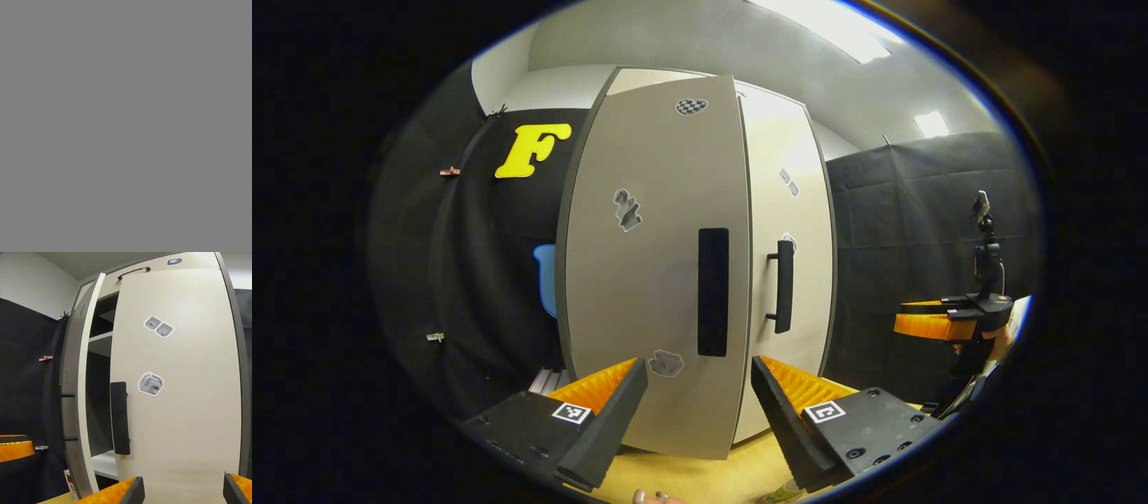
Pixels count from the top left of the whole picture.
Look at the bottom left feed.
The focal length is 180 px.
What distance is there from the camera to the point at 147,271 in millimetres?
470

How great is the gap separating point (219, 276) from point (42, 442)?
136.8 cm

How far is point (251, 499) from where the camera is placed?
0.063 metres

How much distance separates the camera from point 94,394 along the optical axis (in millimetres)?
653

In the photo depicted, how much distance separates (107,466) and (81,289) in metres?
0.751

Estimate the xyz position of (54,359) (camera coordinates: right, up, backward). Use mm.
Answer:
(-619, 190, -1402)

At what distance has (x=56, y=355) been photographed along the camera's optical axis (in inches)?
55.74

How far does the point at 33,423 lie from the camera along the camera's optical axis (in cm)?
109.7

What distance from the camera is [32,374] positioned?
1.214 meters

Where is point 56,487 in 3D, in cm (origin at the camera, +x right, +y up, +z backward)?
(-60.3, -86.2, -99.3)

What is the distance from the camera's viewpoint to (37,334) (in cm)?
131.6

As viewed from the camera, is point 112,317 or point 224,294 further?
point 112,317

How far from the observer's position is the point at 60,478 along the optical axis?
1.043 meters

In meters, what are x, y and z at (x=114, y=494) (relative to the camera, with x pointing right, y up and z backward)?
(-0.016, -0.098, -0.106)

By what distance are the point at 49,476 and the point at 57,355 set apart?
1067 millimetres

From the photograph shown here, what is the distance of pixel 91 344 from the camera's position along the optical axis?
1.931 feet

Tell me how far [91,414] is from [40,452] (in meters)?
0.774

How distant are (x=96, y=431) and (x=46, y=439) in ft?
2.450

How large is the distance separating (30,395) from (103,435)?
0.808m
